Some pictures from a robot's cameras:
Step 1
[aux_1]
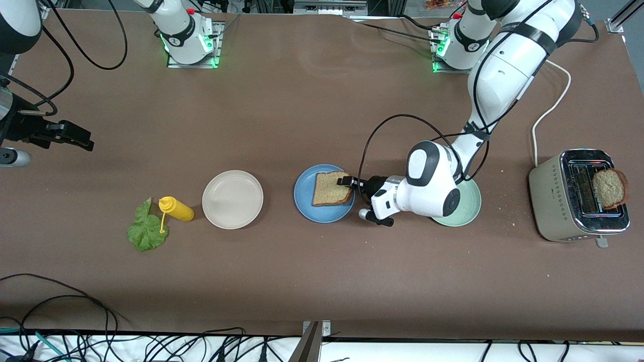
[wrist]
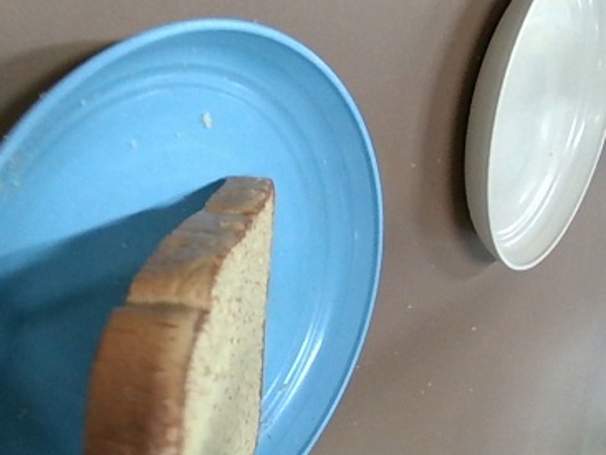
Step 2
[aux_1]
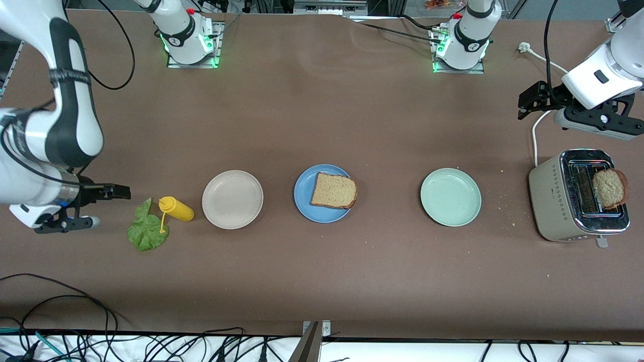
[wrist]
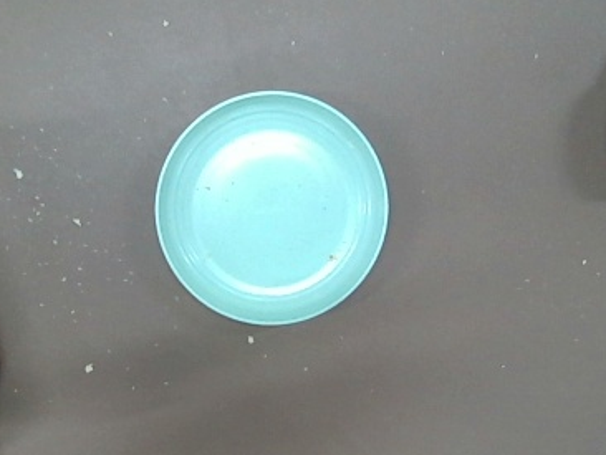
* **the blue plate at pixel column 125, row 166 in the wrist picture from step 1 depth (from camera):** 20 centimeters
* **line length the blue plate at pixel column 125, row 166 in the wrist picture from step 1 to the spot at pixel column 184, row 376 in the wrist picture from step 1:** 11 centimeters
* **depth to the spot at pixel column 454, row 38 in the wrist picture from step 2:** 58 centimeters
